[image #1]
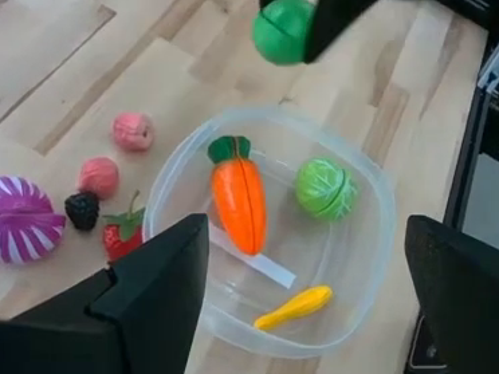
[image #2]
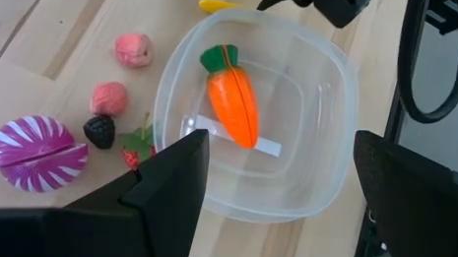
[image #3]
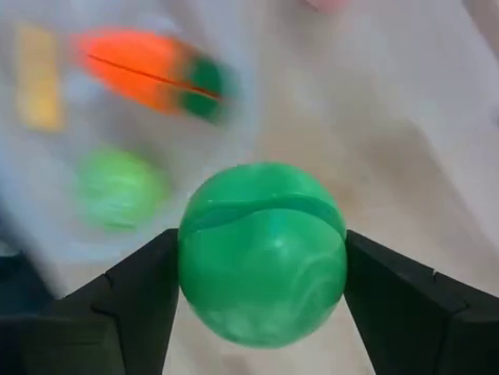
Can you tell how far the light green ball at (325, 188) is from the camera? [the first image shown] About 33.2 cm from the camera.
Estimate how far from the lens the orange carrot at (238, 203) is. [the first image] The orange carrot at (238, 203) sits about 31.2 cm away.
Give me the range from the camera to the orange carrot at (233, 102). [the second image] Estimated at 26.6 cm.
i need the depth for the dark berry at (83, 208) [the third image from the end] The camera is 30.1 cm from the dark berry at (83, 208).
